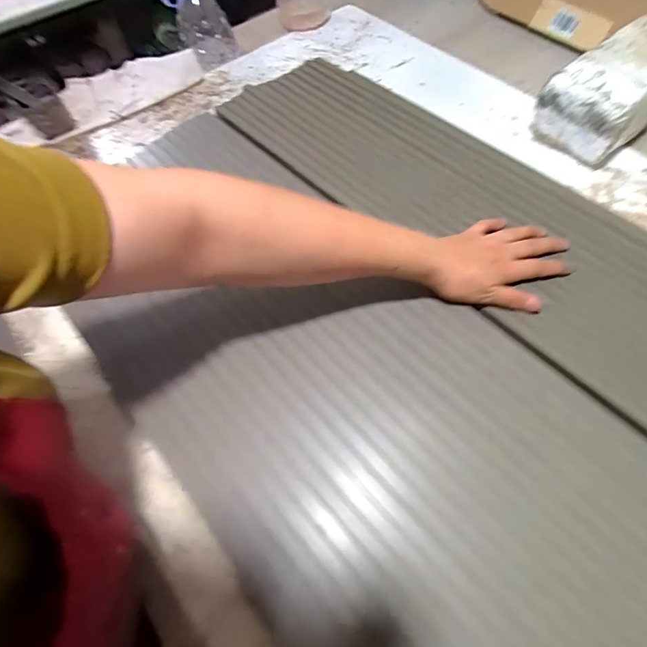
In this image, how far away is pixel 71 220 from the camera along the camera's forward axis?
8.21 inches

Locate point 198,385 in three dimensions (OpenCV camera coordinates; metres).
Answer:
(-0.115, 0.058, 0.368)

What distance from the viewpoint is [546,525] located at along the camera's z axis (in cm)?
28.1

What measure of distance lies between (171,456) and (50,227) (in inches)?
8.53

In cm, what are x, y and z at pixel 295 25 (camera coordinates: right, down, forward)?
(-5.8, -66.5, 86.3)

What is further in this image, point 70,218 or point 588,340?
point 588,340

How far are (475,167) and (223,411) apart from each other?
0.418 metres

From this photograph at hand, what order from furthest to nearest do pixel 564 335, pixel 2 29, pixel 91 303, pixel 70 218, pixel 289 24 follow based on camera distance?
pixel 2 29 → pixel 289 24 → pixel 91 303 → pixel 564 335 → pixel 70 218

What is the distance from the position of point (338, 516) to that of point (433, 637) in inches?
3.96

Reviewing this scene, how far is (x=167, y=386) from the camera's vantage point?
1.222 ft

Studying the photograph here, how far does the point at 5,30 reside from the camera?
1277mm

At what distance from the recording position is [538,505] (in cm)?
28.8

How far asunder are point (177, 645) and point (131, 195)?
1.155ft

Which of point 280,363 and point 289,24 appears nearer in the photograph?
point 280,363

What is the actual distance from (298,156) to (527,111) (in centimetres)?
38.4

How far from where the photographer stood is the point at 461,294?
362mm

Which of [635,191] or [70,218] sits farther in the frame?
[635,191]

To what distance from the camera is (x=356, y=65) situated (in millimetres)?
740

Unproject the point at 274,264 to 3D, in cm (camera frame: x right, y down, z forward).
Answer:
(-3.6, -4.5, 29.4)

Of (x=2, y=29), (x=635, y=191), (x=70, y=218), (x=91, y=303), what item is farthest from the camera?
(x=2, y=29)

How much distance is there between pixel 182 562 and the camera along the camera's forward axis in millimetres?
353

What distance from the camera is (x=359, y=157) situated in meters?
0.512

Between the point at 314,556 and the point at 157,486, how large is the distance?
7.25 inches
